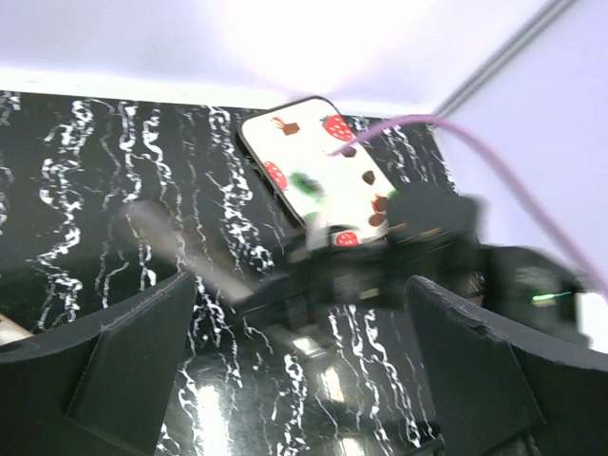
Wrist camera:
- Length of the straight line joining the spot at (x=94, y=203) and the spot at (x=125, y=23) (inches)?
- 11.2 inches.
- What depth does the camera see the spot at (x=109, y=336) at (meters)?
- 0.083 meters.
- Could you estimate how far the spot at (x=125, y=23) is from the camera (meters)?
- 0.569 meters.
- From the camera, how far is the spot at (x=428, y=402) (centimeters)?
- 67.2 centimeters.
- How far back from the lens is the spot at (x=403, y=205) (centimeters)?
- 26.3 centimeters.
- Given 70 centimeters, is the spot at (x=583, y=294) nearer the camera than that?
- Yes.
